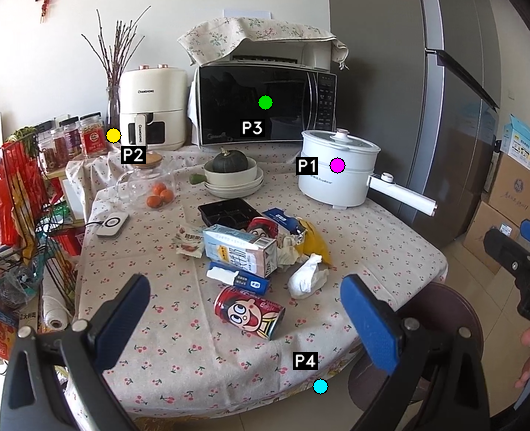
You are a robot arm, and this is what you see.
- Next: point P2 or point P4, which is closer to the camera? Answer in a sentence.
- The nearer one is point P4.
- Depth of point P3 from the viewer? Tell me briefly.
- 61.6 centimeters from the camera.
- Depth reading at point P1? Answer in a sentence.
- That's 53.7 centimeters.
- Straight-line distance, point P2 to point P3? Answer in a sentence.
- I'd say 58.8 centimeters.
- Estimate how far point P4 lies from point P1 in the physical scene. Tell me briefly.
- Around 56.0 centimeters, point to point.
